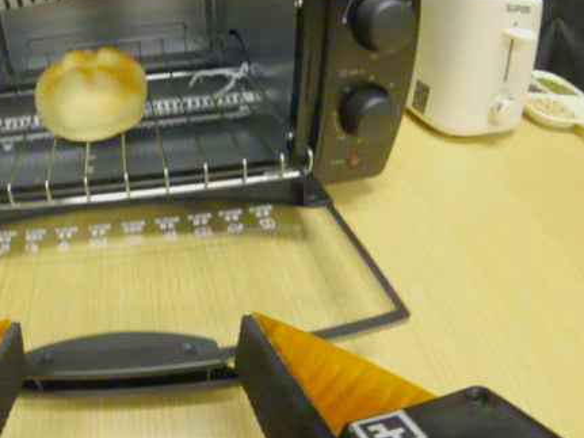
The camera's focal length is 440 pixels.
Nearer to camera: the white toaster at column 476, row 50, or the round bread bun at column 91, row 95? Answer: The round bread bun
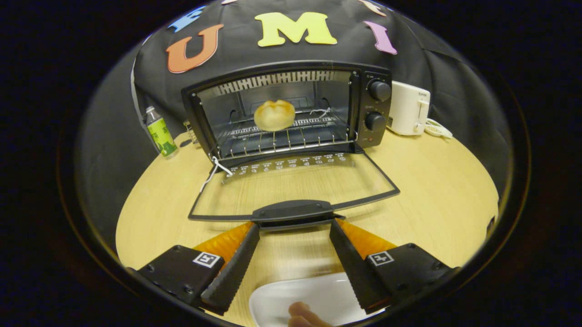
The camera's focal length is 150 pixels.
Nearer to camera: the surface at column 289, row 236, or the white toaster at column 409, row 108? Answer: The surface at column 289, row 236
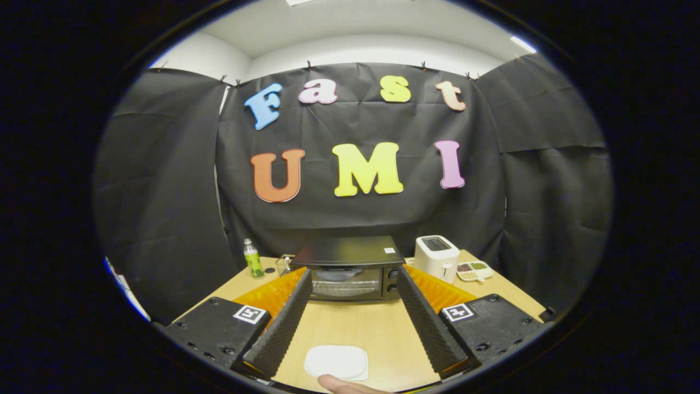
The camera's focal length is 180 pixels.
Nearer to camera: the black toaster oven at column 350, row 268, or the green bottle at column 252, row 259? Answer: The black toaster oven
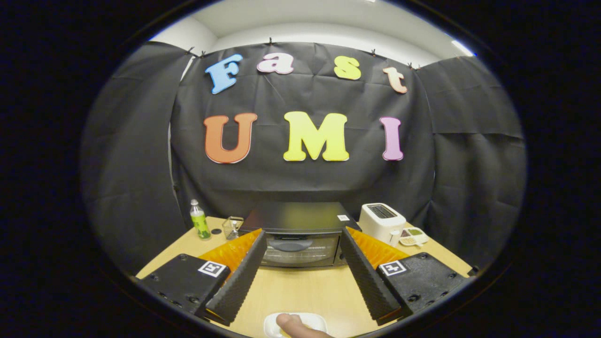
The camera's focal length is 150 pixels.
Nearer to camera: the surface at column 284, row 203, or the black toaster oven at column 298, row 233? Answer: The black toaster oven at column 298, row 233
